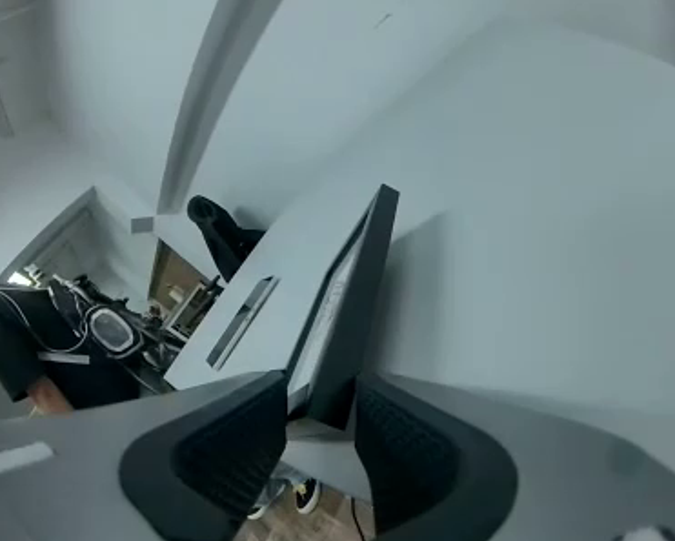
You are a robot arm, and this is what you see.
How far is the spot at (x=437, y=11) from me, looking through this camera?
That's 0.64 m.

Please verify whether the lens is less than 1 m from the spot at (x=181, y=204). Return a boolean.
false

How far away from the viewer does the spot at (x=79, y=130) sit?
1.82 m from the camera.

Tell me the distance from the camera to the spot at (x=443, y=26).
0.68 m, roughly.

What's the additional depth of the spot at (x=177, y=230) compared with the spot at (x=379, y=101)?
It's 1.53 m farther away.

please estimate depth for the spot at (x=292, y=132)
Around 1.28 m.

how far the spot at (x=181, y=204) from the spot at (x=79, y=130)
roughly 1.39 m

